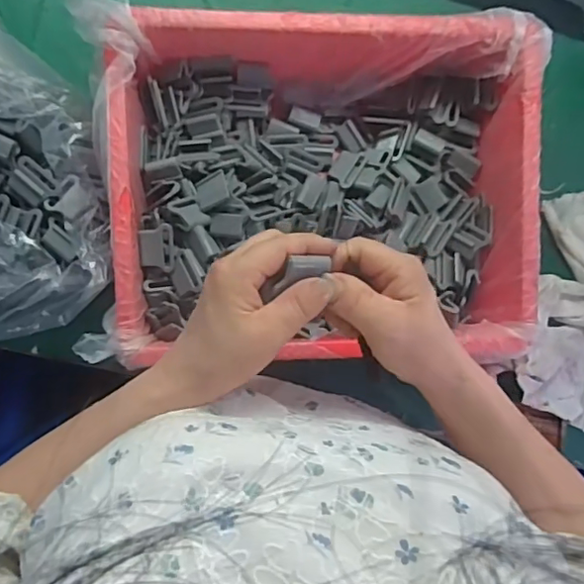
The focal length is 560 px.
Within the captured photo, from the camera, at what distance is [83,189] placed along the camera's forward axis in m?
0.462

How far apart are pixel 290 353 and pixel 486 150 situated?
26.0 cm

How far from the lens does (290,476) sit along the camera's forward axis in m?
0.278

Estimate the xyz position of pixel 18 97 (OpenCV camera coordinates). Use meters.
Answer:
(-0.206, -0.143, 0.426)

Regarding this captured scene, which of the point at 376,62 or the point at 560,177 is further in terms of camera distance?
the point at 560,177

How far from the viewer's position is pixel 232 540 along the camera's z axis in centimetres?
23.9

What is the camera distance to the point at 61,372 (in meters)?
0.793

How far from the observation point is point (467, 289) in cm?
51.4

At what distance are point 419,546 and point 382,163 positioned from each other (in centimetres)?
36.1

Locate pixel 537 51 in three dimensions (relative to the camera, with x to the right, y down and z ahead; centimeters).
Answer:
(19.1, -18.4, 48.1)

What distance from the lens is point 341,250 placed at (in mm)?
342

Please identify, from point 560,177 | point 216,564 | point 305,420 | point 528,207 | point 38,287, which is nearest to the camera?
point 216,564

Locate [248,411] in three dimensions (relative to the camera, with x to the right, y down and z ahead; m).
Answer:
(-0.027, 0.075, 0.341)

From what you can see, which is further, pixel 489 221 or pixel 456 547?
pixel 489 221

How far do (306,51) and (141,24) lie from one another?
13.1 cm

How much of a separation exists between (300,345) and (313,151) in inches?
7.27

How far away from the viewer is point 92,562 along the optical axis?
0.216 m

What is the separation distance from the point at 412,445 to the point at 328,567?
0.119m

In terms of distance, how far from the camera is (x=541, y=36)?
48.0cm

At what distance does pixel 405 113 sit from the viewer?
53.0 centimetres

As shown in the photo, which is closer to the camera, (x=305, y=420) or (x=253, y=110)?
(x=305, y=420)

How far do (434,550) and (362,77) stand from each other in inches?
15.24

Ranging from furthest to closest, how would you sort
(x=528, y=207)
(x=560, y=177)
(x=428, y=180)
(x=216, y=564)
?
(x=560, y=177)
(x=428, y=180)
(x=528, y=207)
(x=216, y=564)
